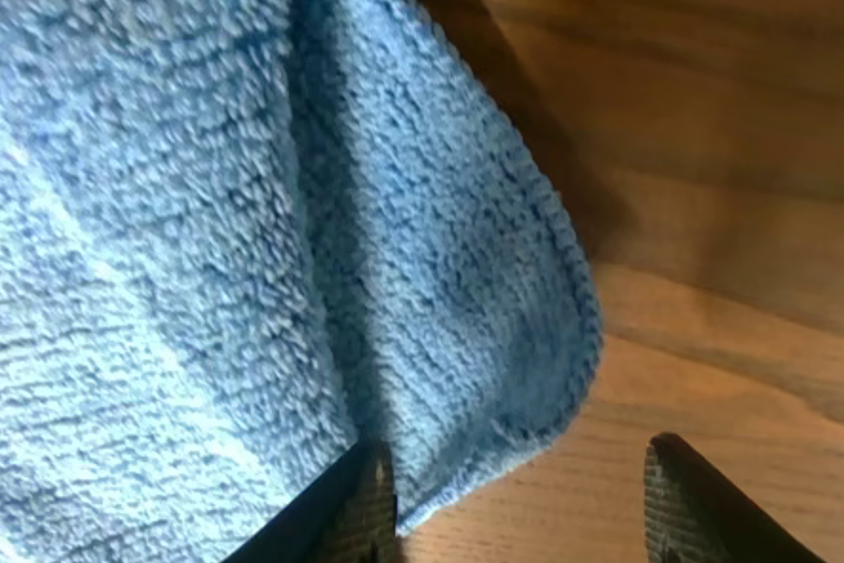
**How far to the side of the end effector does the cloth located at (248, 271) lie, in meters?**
Something like 0.043m left.

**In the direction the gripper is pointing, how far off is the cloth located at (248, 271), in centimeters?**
1.8cm along the approach axis.

